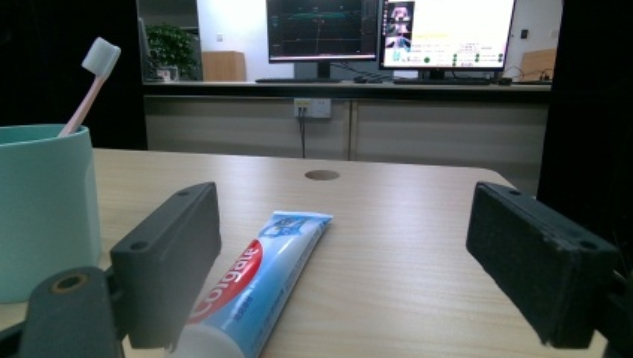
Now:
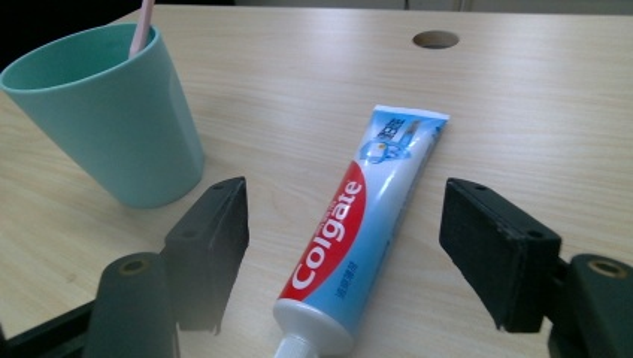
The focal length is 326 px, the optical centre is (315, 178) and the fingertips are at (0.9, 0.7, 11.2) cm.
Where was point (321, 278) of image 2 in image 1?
[217, 307]
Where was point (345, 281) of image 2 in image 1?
[241, 308]
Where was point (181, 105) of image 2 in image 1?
[92, 192]
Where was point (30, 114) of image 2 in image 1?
out of view
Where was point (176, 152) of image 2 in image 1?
[76, 234]
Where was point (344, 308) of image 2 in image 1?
[238, 327]
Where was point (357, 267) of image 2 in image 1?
[252, 300]
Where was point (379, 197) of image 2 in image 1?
[275, 258]
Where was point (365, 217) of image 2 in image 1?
[261, 268]
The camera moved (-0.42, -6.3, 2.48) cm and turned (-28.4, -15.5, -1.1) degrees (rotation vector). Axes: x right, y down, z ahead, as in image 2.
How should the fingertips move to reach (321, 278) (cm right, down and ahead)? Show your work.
In image 1: (217, 307)
Lens distortion: small
Without the rotation = (217, 307) rotated by (28.4, 15.5, 1.1) degrees = (312, 136)
Parallax in y = 136 − 278 = -142 px
Pixels from centre = 136 − 178 = -42 px
Depth = (focal length × move down − pixels from centre × move ahead) ÷ parallax = (326 × (-6.3) − (-42) × 2.48) ÷ (-142) = (-2053.8 − (-104.16)) ÷ (-142) = -1949.64 ÷ (-142) = 13.7 cm
Right of the camera = (x − centre x) × depth ÷ focal length = (321 − 315) × 13.7 ÷ 326 = 0.3 cm
Down from the camera = (y − centre y) × depth ÷ focal length = (278 − 178) × 13.7 ÷ 326 = 4.2 cm
Offset = (right, down, depth) − fingertips = (0.3, 4.2, 13.7) − (0.9, 0.7, 11.2) = (-0.6, 3.5, 2.5) cm
Would closing now pinch that exact spot? no
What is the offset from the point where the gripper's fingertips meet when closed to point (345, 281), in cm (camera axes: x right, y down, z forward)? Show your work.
In image 1: (241, 308)
Lens distortion: small
Without the rotation = (241, 308) rotated by (28.4, 15.5, 1.1) degrees = (333, 138)
Parallax in y = 138 − 281 = -143 px
Pixels from centre = 138 − 178 = -40 px
Depth = (focal length × move down − pixels from centre × move ahead) ÷ parallax = (326 × (-6.3) − (-40) × 2.48) ÷ (-143) = (-2053.8 − (-99.2)) ÷ (-143) = -1954.6 ÷ (-143) = 13.7 cm
Right of the camera = (x − centre x) × depth ÷ focal length = (345 − 315) × 13.7 ÷ 326 = 1.3 cm
Down from the camera = (y − centre y) × depth ÷ focal length = (281 − 178) × 13.7 ÷ 326 = 4.3 cm
Offset = (right, down, depth) − fingertips = (1.3, 4.3, 13.7) − (0.9, 0.7, 11.2) = (0.4, 3.6, 2.5) cm
Would closing now pinch that exact spot? no
